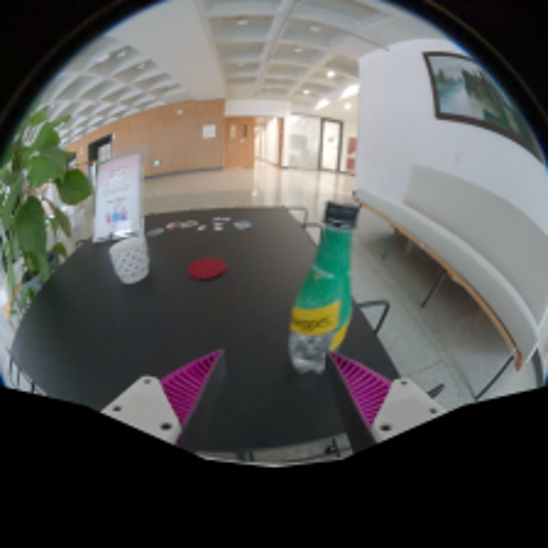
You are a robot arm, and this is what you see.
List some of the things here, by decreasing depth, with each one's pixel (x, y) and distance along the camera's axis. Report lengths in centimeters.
- tabletop sign: [209, 130], 552.0 cm
- tabletop sign: [118, 182], 57.1 cm
- red round coaster: [211, 267], 47.4 cm
- white patterned cup: [130, 258], 37.3 cm
- green plastic bottle: [321, 314], 20.2 cm

